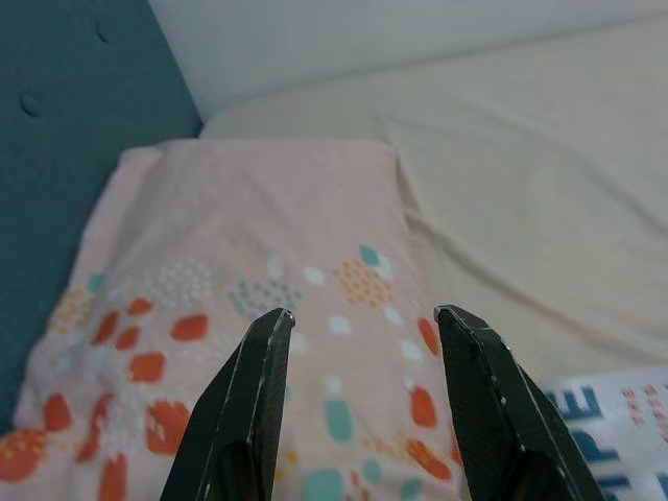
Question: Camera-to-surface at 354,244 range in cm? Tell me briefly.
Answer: 42.2 centimeters.

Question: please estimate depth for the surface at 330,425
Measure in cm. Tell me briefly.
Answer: 28.4 centimeters, roughly.

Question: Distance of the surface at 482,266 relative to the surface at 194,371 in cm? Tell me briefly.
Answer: ~33.7 centimeters

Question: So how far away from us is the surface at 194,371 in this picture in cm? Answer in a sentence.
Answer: It's 30.3 centimeters away.

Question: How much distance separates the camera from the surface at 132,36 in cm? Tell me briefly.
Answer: About 63.4 centimeters.

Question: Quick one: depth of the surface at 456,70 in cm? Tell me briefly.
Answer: Roughly 81.2 centimeters from the viewpoint.

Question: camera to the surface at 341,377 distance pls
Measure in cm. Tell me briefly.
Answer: 31.0 centimeters or so.

